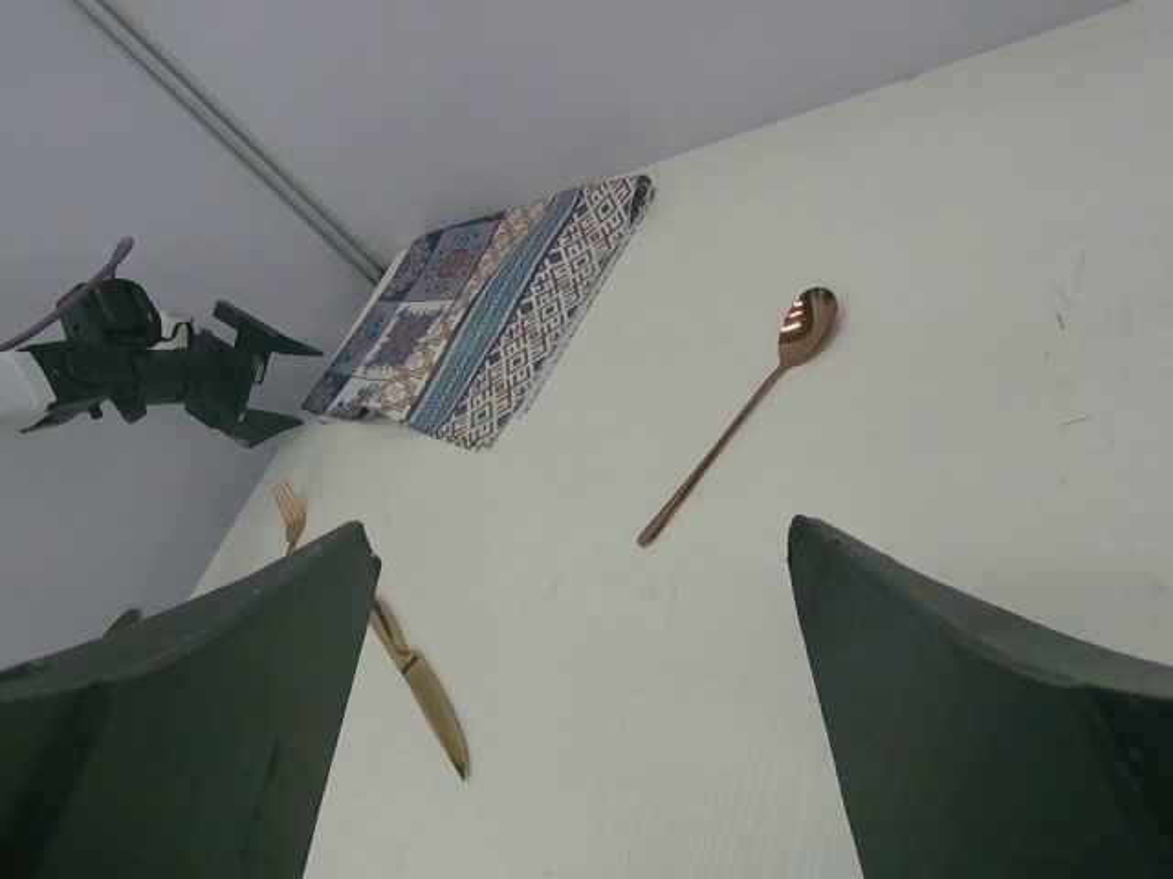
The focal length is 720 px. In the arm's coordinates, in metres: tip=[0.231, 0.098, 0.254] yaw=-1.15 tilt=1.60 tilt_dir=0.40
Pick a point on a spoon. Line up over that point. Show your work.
Spoon: at (809, 321)
Where the gripper would land: (897, 804)
Error right in the picture ≈ 0.028 m (measured parallel to the ground, though from here the point appears left of the landing spot)
Error up in the picture ≈ 0.280 m
Picture right, in the arm's axes = (cos(yaw), sin(yaw)) = (cos(-1.15), sin(-1.15)) = (0.408, -0.913)
Picture up, in the arm's axes = (-sin(yaw), cos(yaw)) = (0.913, 0.408)
Move = error right · picture right + error up · picture up = 0.028 · (0.408, -0.913) + 0.280 · (0.913, 0.408) = (0.267, 0.089) m
Goal = tip + move = (0.231, 0.098) + (0.267, 0.089) = (0.498, 0.187) m
Length of the move = √(0.267² + 0.089²) = 0.281 m
Lined up already (within 0.02 m)? 0.281 ≥ 0.02, so no
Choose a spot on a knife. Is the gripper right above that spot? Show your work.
Knife: at (413, 667)
Where the gripper would land: (897, 804)
Error right in the picture ≈ -0.306 m
Error up in the picture ≈ 0.136 m
Picture right, in the arm's axes = (cos(yaw), sin(yaw)) = (cos(-1.15), sin(-1.15)) = (0.408, -0.913)
Picture up, in the arm's axes = (-sin(yaw), cos(yaw)) = (0.913, 0.408)
Move = error right · picture right + error up · picture up = -0.306 · (0.408, -0.913) + 0.136 · (0.913, 0.408) = (-0.001, 0.335) m
Goal = tip + move = (0.231, 0.098) + (-0.001, 0.335) = (0.230, 0.433) m
Length of the move = √((-0.001)² + 0.335²) = 0.335 m
Lined up (within 0.02 m)? 0.335 ≥ 0.02, so no
